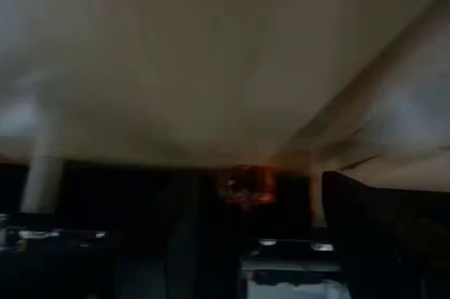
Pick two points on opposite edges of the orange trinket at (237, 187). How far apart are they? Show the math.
Real size ≈ 2.0 cm
Edge pixels: (216, 187), (276, 187)
Size in pixels = 276 - 216 = 60 px
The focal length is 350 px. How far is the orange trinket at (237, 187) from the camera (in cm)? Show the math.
Distance = focal length · real size / size in pixels = 350 · 2.0 / 60 = 11.7 cm
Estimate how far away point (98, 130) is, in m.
0.086
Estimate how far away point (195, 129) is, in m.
0.082
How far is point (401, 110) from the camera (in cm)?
6.7
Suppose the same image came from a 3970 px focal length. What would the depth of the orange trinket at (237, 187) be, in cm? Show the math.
Distance = focal length · real size / size in pixels = 3970 · 2.0 / 60 = 132.3 cm
